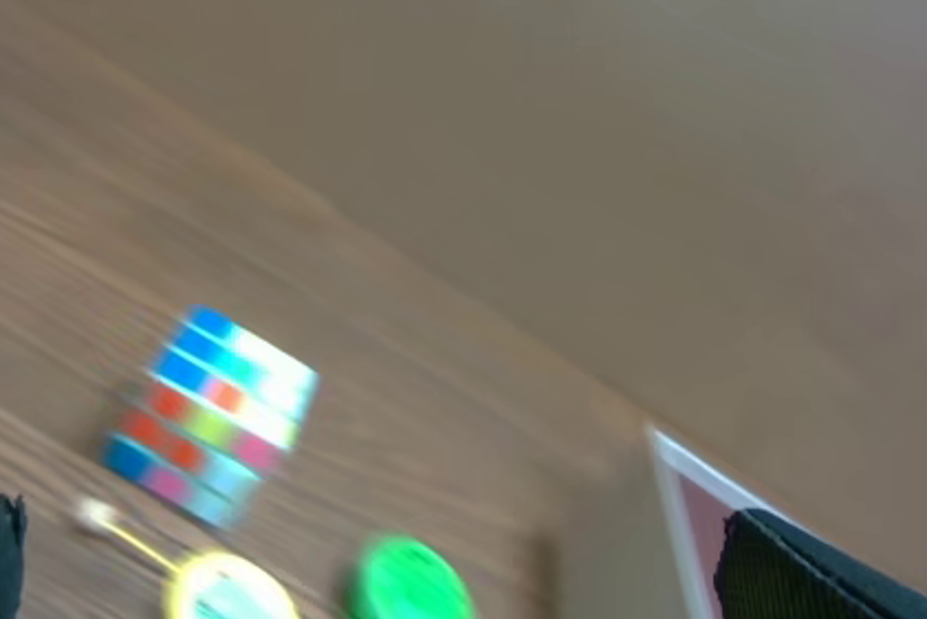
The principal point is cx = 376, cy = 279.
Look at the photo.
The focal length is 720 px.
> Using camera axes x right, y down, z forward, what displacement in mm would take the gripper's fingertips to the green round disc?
(14, 102, 201)
